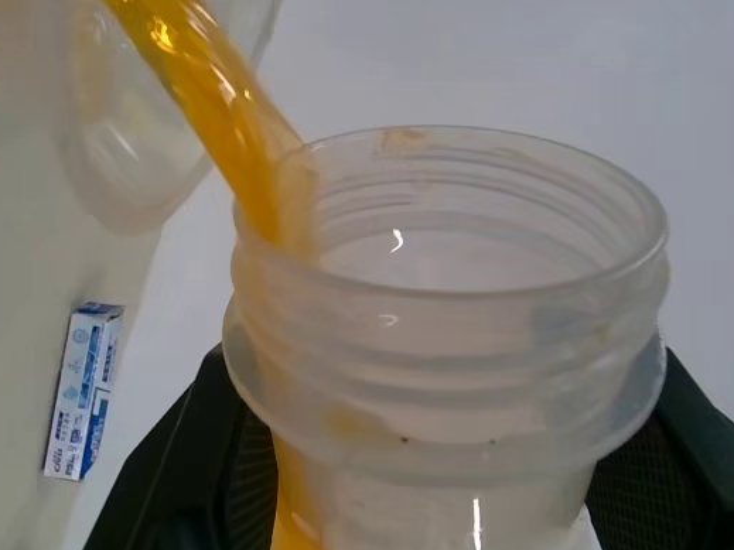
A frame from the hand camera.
Q: Is the point at column 601, row 453 nearer than 3.6 inches to the camera or not?
A: Yep
Q: So how far away from us is the point at column 242, row 407 in this picture (inches)? Roughly is fine. Digits only.
A: 3
Q: Give me the range from the camera to the point at column 325, row 518. I need it in inches. Roughly is fine. Digits only.
A: 3
Q: What is the depth value of the point at column 229, row 378 (inches)? Roughly is fine. Digits only.
A: 3
Q: Tell me how far into the scene the point at column 258, row 549 sits, measured from the camera. I need it in inches. Roughly is fine. Digits only.
A: 3
Q: From this vantage point, how far off is the point at column 678, row 437 (inches)? Roughly is fine. Digits only.
A: 3
Q: Tell me the distance from the camera to the point at column 651, row 440. I need it in inches. Roughly is fine. Digits only.
A: 3
